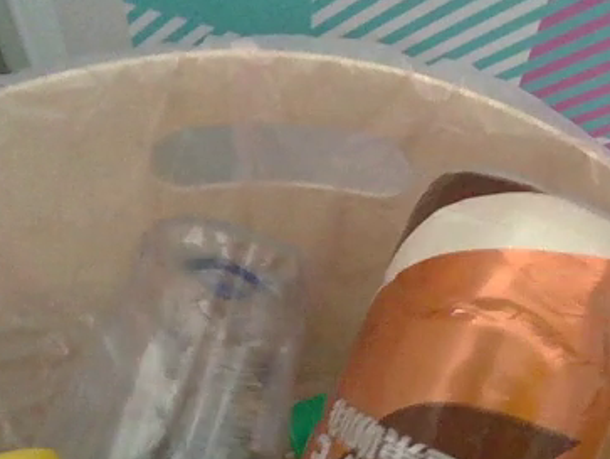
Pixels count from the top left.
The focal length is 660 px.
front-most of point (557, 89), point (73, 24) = point (557, 89)
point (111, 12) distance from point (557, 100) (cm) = 19.9
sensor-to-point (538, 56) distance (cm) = 24.0
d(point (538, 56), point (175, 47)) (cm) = 16.2
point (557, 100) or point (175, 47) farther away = point (175, 47)
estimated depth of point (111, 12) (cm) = 30.7
